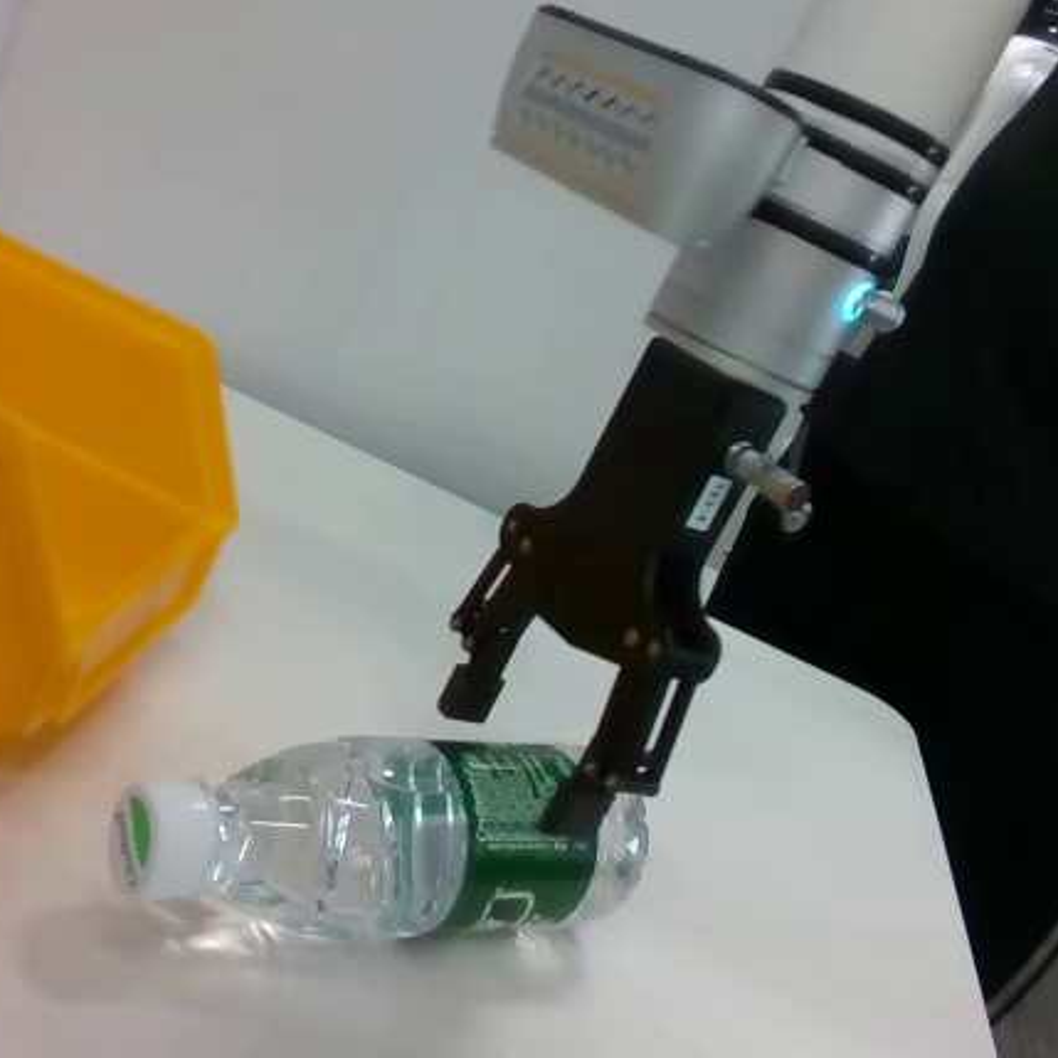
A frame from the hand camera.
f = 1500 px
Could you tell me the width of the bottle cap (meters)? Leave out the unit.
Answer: 0.029
